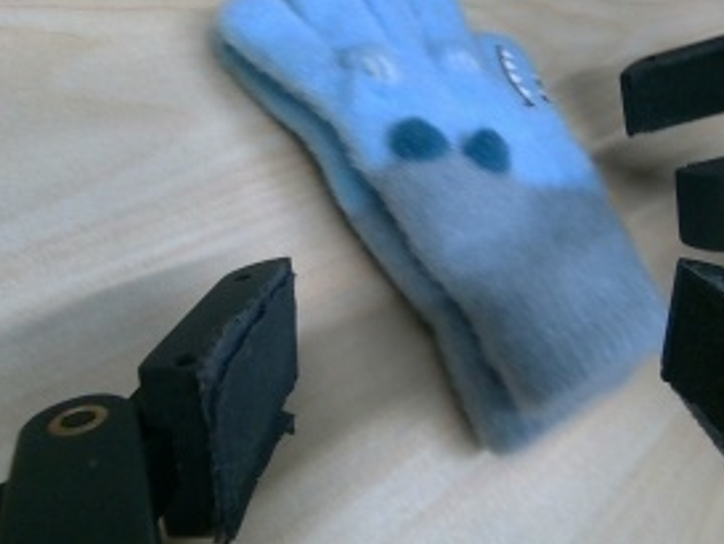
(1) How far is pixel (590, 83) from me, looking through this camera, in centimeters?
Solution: 21.0 centimeters
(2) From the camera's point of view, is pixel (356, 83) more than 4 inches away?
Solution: yes
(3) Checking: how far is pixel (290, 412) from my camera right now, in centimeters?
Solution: 11.8 centimeters
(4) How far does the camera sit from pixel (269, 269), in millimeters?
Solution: 91 millimeters
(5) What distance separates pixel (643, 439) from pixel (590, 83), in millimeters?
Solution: 131 millimeters
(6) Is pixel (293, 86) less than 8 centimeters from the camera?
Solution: no
